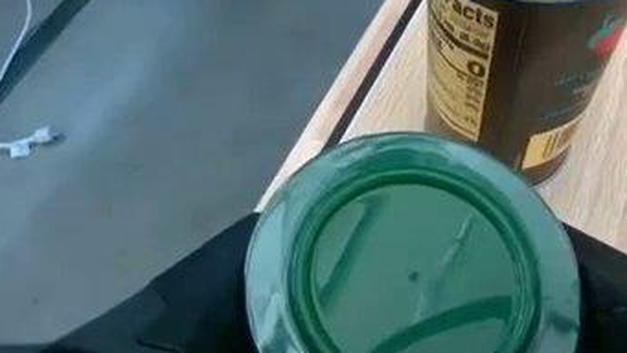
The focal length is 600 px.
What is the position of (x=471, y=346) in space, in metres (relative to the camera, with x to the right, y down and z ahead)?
(0.019, 0.021, 0.074)

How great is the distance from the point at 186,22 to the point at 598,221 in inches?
53.78

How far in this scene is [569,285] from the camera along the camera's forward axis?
75 mm

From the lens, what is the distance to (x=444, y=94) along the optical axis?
0.541 ft

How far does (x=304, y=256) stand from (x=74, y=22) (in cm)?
159.4

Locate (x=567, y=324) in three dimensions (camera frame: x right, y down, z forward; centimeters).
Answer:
(3.1, 1.8, 7.4)

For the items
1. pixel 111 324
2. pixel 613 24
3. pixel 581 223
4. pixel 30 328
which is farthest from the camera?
pixel 30 328

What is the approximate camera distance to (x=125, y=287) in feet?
3.782

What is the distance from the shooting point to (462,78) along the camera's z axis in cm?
14.8

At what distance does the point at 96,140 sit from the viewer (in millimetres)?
1319

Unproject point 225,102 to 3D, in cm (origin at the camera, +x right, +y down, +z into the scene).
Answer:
(-19.4, -16.5, 130.7)

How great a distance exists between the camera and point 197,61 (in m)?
1.370

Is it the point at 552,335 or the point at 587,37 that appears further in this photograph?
the point at 587,37

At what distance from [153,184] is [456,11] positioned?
3.851ft

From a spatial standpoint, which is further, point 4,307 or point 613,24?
point 4,307

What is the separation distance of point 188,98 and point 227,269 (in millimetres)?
1290

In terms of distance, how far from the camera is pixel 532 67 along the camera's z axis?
13.1 cm

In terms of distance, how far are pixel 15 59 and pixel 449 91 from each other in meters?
1.553

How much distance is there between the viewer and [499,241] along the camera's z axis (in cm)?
7.8

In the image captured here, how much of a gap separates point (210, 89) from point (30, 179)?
43.7 centimetres

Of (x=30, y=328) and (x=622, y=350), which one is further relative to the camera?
(x=30, y=328)

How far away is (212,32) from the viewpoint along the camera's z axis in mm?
1403

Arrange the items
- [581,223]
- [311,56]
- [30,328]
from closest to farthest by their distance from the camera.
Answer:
[581,223]
[30,328]
[311,56]
